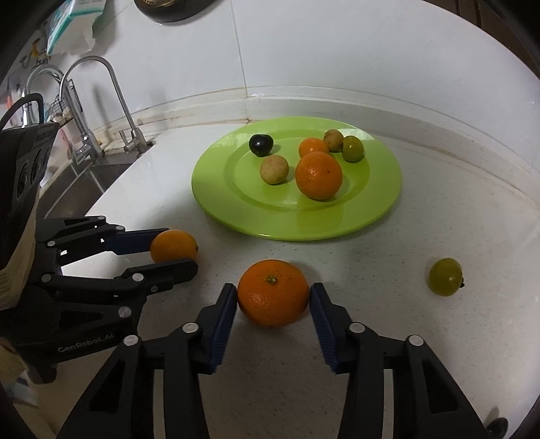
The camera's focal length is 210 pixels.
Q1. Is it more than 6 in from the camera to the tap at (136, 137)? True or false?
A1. true

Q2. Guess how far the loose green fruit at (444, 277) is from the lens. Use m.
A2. 0.102 m

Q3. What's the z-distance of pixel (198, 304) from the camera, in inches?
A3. 5.2 in

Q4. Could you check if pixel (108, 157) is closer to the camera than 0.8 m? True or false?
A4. true

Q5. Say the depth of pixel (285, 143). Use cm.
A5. 24.7 cm

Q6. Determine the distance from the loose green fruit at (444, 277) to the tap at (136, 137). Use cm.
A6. 49.9 cm

